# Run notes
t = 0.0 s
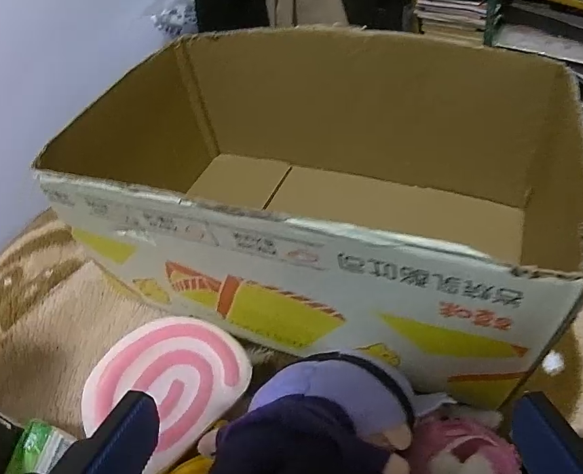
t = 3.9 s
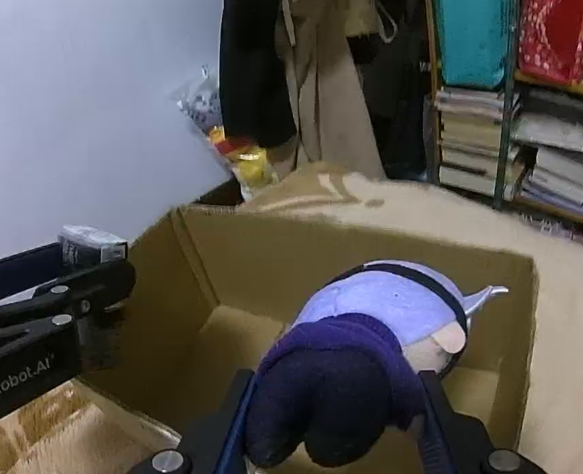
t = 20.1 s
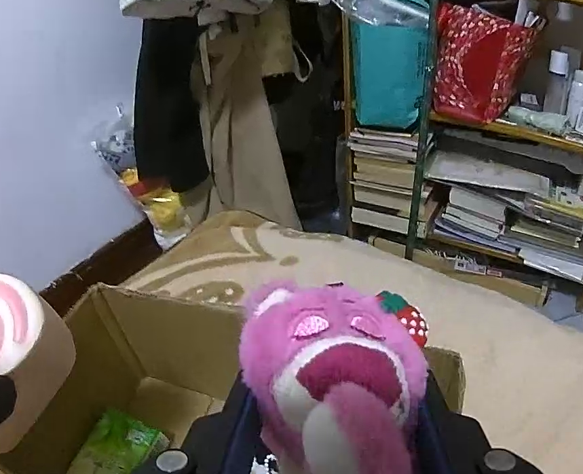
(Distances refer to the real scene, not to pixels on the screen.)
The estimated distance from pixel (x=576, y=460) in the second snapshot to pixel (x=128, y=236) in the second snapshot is 48 in.
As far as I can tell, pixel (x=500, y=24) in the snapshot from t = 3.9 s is 28 in from the camera.
